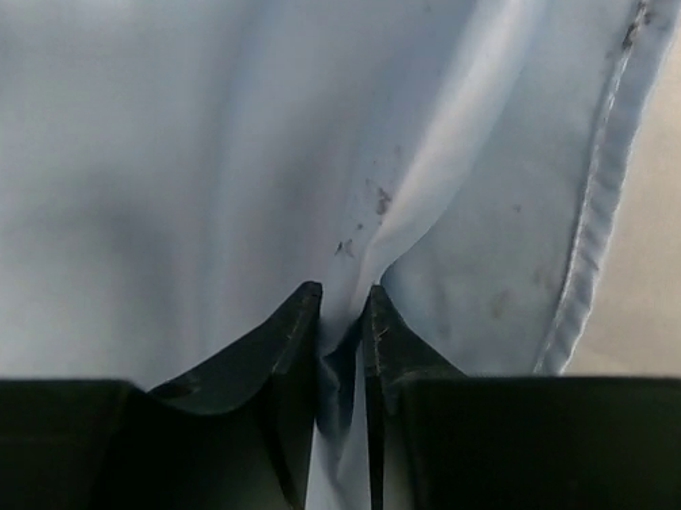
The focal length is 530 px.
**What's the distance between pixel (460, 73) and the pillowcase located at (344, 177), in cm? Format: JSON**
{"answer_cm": 3.8}

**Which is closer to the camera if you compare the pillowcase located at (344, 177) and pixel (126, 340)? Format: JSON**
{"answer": "pillowcase located at (344, 177)"}

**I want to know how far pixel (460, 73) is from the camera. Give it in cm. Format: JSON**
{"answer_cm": 9.7}

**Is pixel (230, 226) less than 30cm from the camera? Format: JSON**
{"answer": true}

